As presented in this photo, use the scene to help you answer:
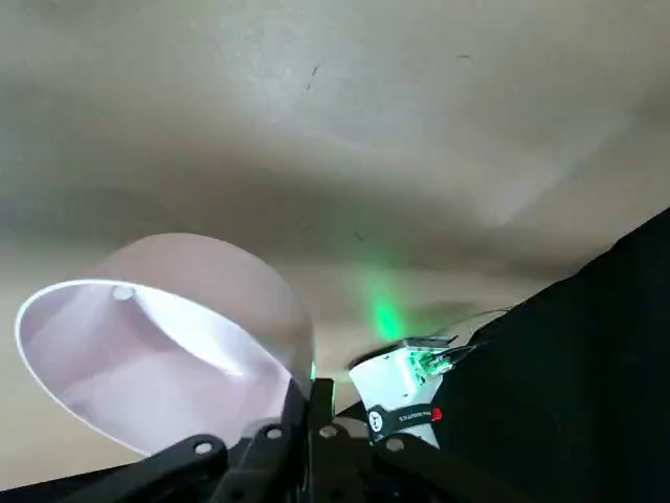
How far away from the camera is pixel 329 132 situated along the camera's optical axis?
296mm

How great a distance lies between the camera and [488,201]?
0.43 meters

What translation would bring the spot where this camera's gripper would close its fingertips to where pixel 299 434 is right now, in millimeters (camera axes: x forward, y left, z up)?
(-41, 2, 3)

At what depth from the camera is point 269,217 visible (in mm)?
358

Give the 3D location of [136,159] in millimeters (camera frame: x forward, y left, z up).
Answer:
(271, 134, 63)

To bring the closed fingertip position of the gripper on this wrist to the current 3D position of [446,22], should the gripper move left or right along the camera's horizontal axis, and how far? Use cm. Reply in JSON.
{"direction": "right", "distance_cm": 7.6}

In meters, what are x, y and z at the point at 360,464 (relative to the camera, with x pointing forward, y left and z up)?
(0.101, -0.006, -0.053)

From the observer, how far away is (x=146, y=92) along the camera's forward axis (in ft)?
0.77

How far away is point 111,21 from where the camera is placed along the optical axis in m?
0.20

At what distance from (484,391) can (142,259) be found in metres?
0.81

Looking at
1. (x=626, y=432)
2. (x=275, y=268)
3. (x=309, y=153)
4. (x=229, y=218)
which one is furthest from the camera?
(x=626, y=432)

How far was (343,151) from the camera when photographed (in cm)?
31.5

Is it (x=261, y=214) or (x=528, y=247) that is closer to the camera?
(x=261, y=214)

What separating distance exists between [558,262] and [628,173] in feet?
0.68

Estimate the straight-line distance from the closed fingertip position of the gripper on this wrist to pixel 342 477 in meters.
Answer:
0.07

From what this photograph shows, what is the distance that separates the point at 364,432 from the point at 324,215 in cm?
27.8

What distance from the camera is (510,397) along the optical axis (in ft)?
2.50

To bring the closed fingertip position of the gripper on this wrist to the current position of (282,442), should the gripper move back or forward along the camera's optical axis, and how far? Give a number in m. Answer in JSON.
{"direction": "back", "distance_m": 0.051}

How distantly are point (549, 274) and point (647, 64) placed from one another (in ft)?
1.35

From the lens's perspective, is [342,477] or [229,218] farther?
[229,218]

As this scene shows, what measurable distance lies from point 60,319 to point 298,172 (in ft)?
0.64

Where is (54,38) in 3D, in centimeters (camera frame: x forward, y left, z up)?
(19.9, 13.9, 10.6)

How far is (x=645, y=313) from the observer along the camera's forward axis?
58.6 cm

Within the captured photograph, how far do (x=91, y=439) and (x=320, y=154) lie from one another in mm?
758

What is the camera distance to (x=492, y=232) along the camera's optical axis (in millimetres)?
491

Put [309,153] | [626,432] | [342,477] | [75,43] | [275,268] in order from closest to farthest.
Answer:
[342,477] → [75,43] → [309,153] → [275,268] → [626,432]

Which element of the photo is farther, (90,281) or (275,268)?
(275,268)
